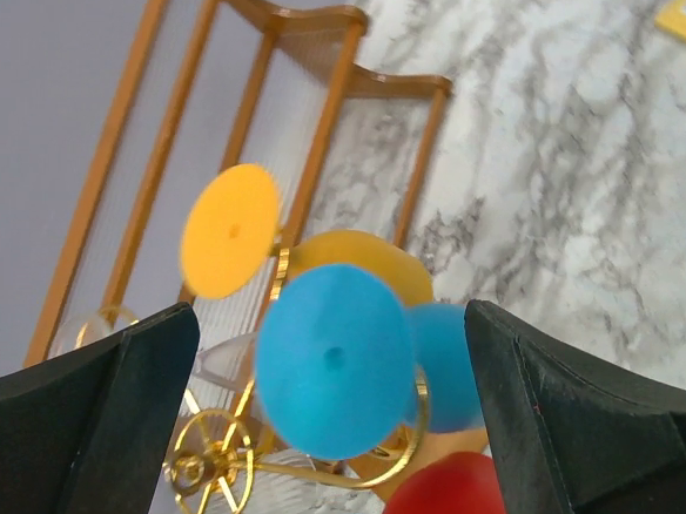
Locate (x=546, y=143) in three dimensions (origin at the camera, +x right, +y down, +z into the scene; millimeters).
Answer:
(221, -123, 490)

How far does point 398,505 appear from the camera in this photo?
23.4cm

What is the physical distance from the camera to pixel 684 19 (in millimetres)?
429

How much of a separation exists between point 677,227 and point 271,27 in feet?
1.526

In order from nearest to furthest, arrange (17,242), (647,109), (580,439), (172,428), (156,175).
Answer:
1. (580,439)
2. (172,428)
3. (156,175)
4. (647,109)
5. (17,242)

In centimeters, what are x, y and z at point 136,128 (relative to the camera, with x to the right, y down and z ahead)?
(-18.5, -11.5, 41.4)

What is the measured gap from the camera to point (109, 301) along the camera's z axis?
36.2 centimetres

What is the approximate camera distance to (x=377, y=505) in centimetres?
51.1

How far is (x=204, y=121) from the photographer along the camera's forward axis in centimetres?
54.9

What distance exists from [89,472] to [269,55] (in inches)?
20.65

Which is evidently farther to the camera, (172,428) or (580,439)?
(172,428)

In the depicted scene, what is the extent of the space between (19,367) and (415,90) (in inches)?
25.33

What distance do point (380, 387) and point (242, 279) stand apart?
0.093 metres

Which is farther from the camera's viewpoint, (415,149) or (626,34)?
(415,149)

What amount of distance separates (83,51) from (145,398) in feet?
1.753

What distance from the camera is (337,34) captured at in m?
0.490

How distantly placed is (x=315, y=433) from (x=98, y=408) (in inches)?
3.92

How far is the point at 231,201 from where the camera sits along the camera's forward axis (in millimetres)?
253

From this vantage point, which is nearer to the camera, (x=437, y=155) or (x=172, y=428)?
(x=172, y=428)

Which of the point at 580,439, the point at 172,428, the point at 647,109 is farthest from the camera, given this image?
the point at 647,109

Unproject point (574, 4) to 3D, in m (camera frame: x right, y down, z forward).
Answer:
(0.261, -0.284, 0.504)

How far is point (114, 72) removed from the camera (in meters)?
0.541

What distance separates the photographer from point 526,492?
0.100 meters
